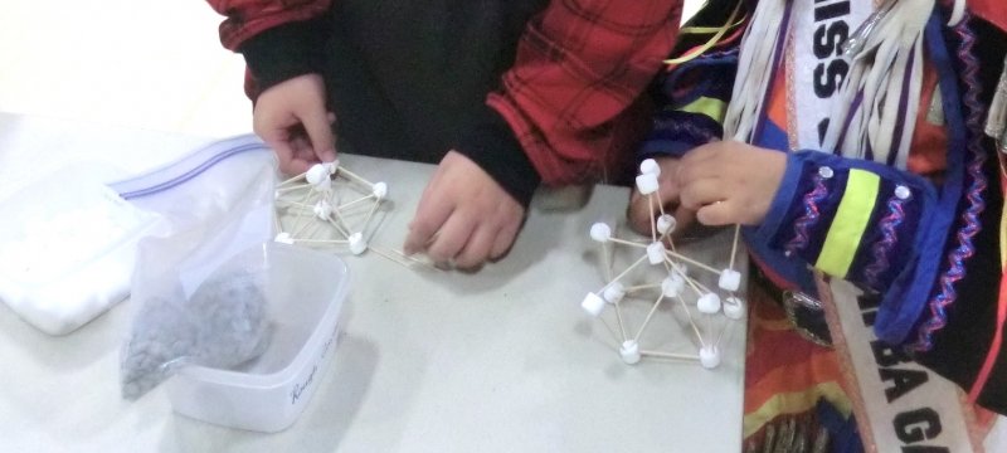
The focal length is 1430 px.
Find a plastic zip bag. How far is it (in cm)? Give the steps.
Location: (202, 263)
Opposite edges: (146, 391), (232, 140)
Size in pixels = √((232 - 146)² + (391 - 140)²) = 265 px
Actual size ≈ 21.7 cm
Distance from the camera = focal length × actual size / size in pixels = 1430 × 21.7 / 265 = 117.1 cm
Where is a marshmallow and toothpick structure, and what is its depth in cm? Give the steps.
Location: (666, 285)
Opposite edges: (636, 181), (714, 365)
Size in pixels = √((714 - 636)² + (365 - 181)²) = 200 px
Actual size ≈ 17.0 cm
Distance from the camera = focal length × actual size / size in pixels = 1430 × 17.0 / 200 = 121.5 cm
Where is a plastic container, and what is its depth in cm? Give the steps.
Location: (285, 354)
Opposite edges: (219, 424), (340, 261)
Size in pixels = √((340 - 219)² + (424 - 261)²) = 203 px
Actual size ≈ 16.4 cm
Distance from the camera = focal length × actual size / size in pixels = 1430 × 16.4 / 203 = 115.5 cm
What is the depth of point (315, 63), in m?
1.437
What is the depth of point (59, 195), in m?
1.338
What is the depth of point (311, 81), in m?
1.423
